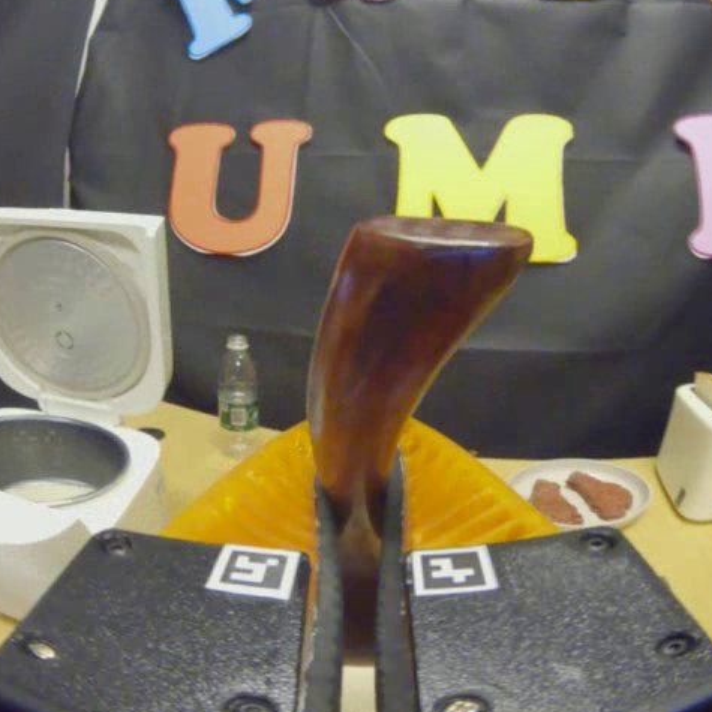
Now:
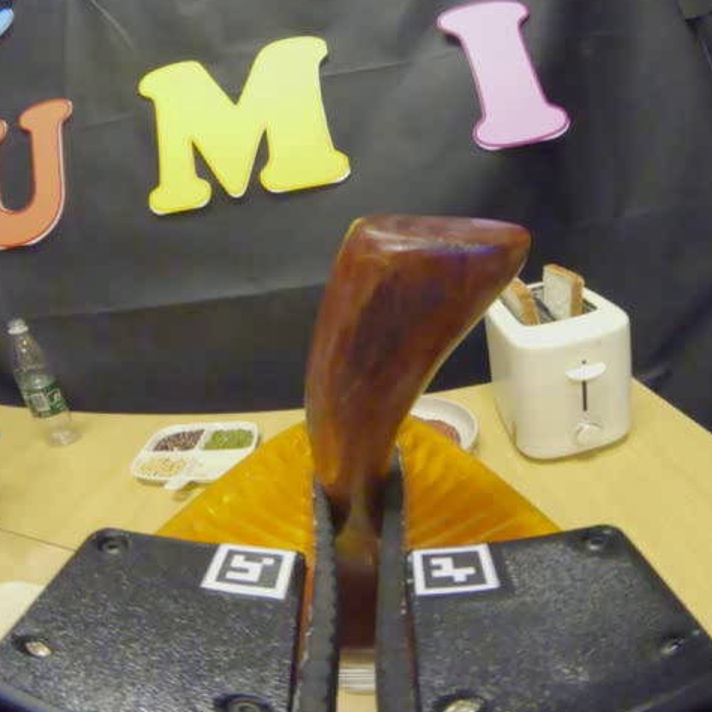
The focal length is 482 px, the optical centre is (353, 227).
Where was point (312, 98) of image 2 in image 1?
[553, 178]
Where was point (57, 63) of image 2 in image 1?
[299, 84]
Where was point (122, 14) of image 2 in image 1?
[372, 49]
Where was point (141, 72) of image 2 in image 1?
[389, 114]
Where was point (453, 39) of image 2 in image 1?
[684, 146]
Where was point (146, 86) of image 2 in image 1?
[392, 129]
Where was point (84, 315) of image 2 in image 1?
[286, 336]
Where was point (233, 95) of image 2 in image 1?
[478, 158]
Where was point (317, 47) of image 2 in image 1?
[562, 128]
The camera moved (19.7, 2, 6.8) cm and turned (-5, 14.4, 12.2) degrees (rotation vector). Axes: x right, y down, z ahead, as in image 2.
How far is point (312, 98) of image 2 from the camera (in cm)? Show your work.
Match in image 1: (553, 178)
Lens distortion: too large to triangulate
Depth by eye ~ 82.6 cm
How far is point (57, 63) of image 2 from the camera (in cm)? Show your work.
Match in image 1: (299, 84)
Lens distortion: too large to triangulate
Depth by eye ~ 80.4 cm
